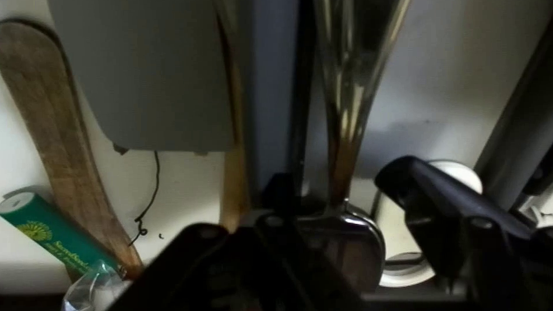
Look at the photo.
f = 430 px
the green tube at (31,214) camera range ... 213 millimetres
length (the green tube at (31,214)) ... 58 millimetres
